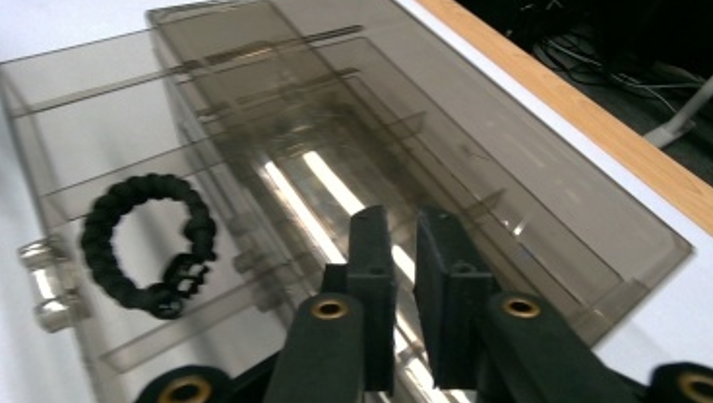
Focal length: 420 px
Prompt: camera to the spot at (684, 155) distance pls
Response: 1412 millimeters

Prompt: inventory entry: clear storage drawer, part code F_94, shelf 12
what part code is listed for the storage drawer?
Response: the part code listed is F_94.

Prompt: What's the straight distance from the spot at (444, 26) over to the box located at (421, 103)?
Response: 238 millimeters

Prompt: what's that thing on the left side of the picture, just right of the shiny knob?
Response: a black braided loop, like a bracelet

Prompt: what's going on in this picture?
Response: a black two-fingered gripper is held over a clear, smoky plastic drawer unit on a white surface, with a black braided loop lying over the drawer's left side.

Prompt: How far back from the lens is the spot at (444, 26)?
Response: 447 millimeters

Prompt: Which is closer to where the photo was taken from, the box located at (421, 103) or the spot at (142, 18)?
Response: the box located at (421, 103)

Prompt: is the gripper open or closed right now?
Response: slightly open

